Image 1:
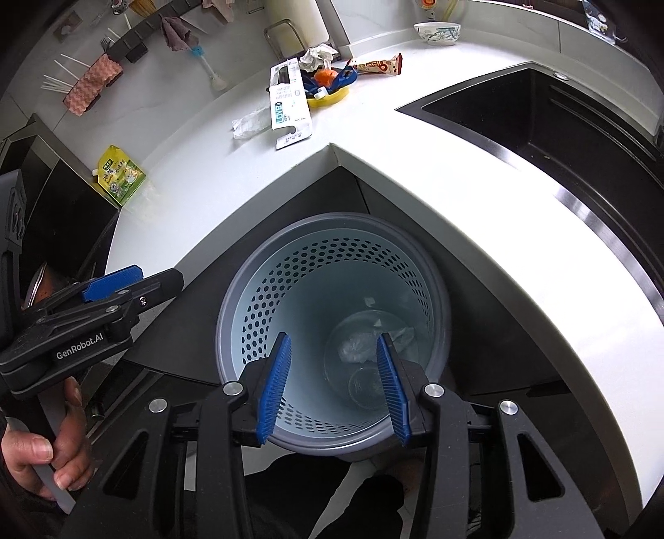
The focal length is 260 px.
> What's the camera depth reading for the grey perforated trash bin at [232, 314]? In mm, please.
307 millimetres
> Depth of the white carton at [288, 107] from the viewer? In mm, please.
292 millimetres
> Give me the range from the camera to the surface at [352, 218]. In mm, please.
285 millimetres
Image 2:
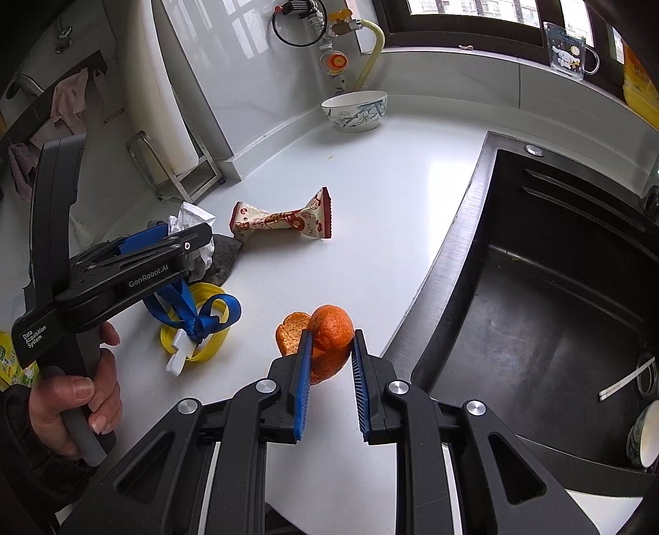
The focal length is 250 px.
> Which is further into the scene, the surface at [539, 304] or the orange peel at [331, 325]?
the surface at [539, 304]
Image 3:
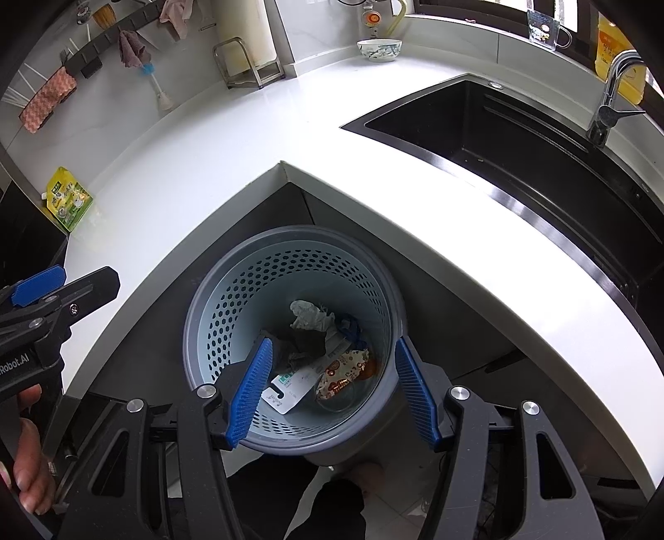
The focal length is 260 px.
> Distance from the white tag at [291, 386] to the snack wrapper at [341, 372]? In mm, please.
84 millimetres
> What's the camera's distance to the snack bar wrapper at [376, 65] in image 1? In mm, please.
314 millimetres
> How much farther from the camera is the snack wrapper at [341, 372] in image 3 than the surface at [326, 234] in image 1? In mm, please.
57 millimetres
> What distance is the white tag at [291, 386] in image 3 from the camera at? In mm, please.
373 millimetres
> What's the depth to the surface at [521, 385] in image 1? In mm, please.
238 millimetres
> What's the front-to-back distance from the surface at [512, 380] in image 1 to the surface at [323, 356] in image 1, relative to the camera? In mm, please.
243 millimetres
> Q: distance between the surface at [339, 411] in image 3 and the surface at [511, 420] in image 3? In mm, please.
342 millimetres
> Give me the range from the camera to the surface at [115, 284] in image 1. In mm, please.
152 millimetres
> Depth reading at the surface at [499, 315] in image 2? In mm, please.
333 millimetres
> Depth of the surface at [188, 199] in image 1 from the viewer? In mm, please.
333 millimetres
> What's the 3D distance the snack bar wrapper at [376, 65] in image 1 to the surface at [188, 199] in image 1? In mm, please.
384 millimetres
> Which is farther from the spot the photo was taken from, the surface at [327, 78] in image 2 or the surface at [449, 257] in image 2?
the surface at [327, 78] in image 2
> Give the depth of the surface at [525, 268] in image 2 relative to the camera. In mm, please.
363 millimetres
